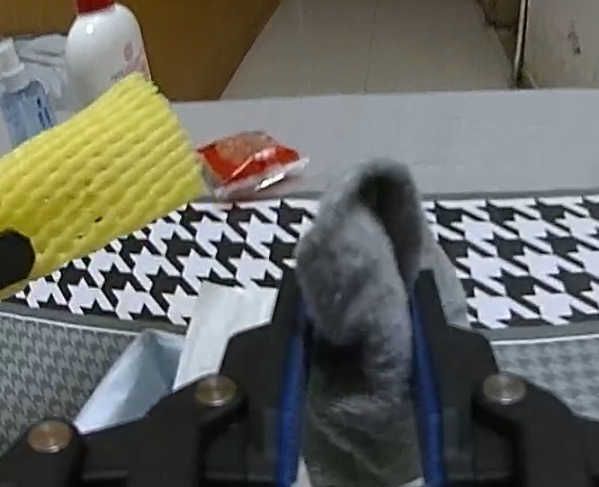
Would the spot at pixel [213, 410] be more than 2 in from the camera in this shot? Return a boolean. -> True
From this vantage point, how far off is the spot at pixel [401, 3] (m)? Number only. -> 3.000
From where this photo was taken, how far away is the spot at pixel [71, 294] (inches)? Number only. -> 13.8
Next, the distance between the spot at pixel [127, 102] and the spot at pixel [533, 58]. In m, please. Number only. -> 1.981
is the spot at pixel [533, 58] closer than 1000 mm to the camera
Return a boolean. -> False
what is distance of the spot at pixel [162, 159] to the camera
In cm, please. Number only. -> 20.6
